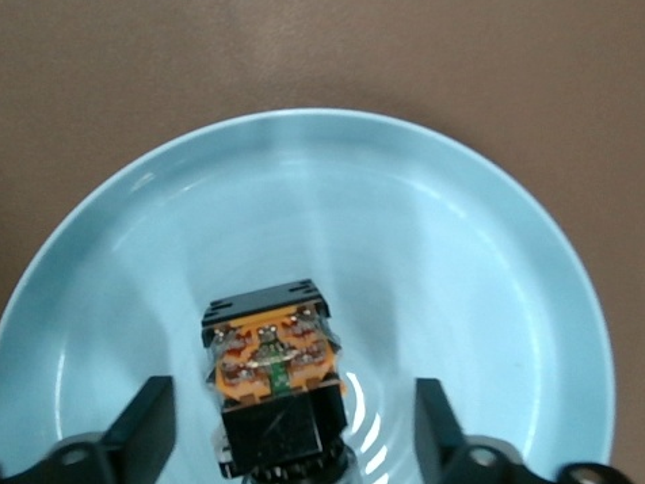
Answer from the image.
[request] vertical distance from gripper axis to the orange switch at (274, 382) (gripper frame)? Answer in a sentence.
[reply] In the tool frame, the orange switch at (274, 382)'s up/down displacement from the approach line is 21 millimetres up.
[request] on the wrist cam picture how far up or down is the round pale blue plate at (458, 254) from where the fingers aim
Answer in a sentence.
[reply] In the tool frame, the up-or-down offset from the tool line to the round pale blue plate at (458, 254) is 50 millimetres up.
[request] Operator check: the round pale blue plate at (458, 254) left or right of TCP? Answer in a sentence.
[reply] With the gripper as reference, the round pale blue plate at (458, 254) sits to the right.
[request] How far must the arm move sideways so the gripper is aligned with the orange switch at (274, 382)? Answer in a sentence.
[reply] The lateral move that lines the hand up with the orange switch at (274, 382) is 4 millimetres to the left.
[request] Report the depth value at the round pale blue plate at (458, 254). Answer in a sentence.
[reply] Looking through the camera, the round pale blue plate at (458, 254) is about 171 millimetres away.
